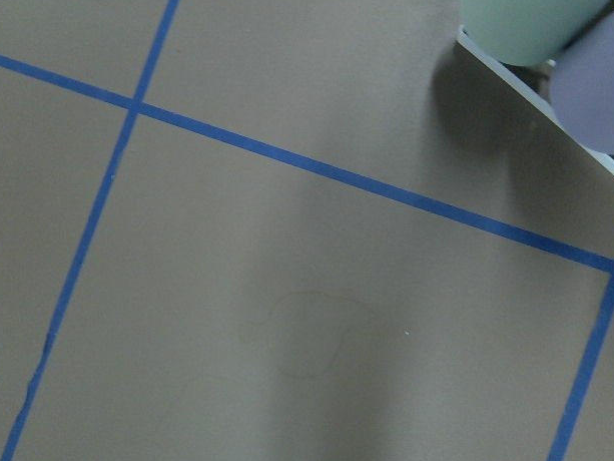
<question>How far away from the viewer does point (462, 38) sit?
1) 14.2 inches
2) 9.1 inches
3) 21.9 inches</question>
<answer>1</answer>
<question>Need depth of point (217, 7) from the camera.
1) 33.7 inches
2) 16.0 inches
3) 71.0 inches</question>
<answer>2</answer>
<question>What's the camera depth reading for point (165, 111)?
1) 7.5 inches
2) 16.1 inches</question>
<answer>2</answer>
